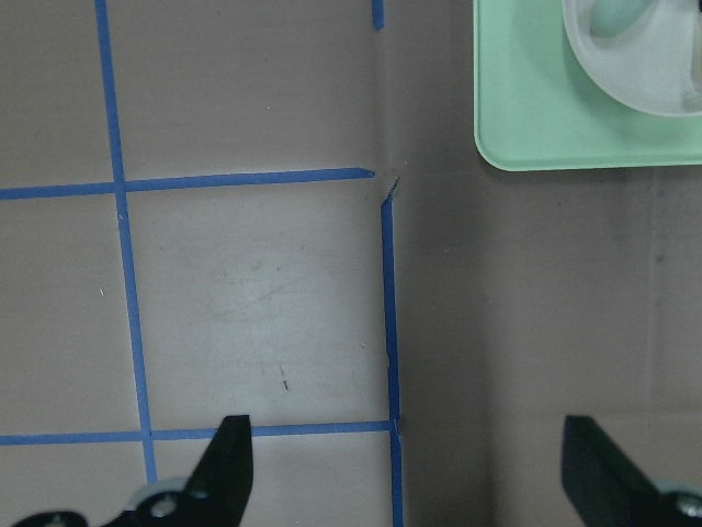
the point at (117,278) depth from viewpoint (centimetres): 48
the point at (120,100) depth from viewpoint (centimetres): 46
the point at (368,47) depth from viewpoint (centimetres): 45
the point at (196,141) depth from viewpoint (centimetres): 46
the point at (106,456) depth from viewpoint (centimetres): 51
